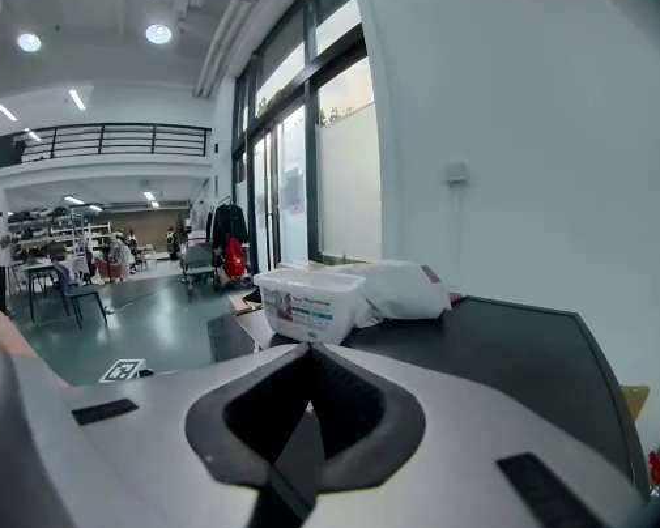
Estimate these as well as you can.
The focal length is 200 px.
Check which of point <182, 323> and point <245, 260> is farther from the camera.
Point <245, 260>.
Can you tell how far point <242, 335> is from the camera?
1.0 ft or so.
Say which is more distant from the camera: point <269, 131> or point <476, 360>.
The farther one is point <269, 131>.
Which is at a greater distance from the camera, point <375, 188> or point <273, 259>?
Point <273, 259> is further.
